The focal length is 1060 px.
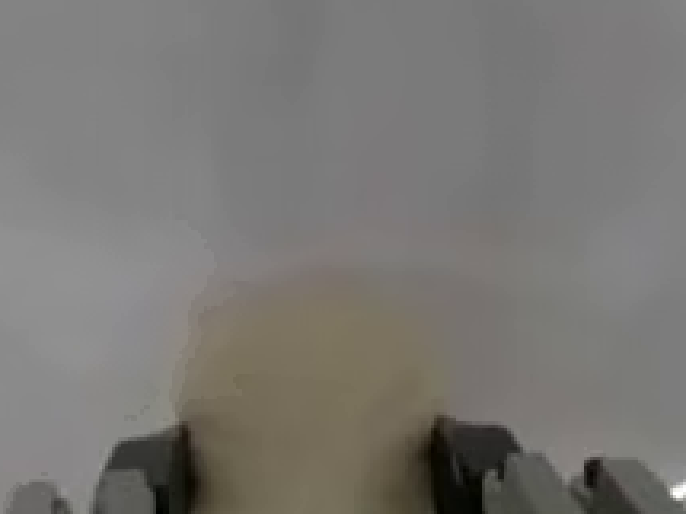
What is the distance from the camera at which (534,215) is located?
264mm

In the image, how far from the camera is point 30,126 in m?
0.23

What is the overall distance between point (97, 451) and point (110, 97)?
0.271 feet

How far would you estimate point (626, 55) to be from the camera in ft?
0.86

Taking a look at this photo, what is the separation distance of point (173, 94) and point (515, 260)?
0.09m

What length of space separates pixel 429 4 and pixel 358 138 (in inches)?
1.43

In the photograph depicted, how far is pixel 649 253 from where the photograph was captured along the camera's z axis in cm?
27.1

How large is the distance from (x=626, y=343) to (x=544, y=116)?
61mm

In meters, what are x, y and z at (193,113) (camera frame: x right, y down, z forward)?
(-0.035, -0.034, 0.243)

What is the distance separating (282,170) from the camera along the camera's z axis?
0.817ft

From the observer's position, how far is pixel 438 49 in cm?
25.4

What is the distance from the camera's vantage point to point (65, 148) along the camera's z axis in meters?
0.23

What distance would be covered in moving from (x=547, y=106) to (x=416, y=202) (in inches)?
1.58

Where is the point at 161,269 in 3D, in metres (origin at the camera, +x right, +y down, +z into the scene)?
(-0.043, 0.003, 0.245)

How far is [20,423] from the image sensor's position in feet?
0.79

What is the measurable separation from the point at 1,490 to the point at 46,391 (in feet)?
0.08

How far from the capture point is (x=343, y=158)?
25.2cm

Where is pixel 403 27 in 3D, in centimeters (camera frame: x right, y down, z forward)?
(1.4, -5.5, 25.1)
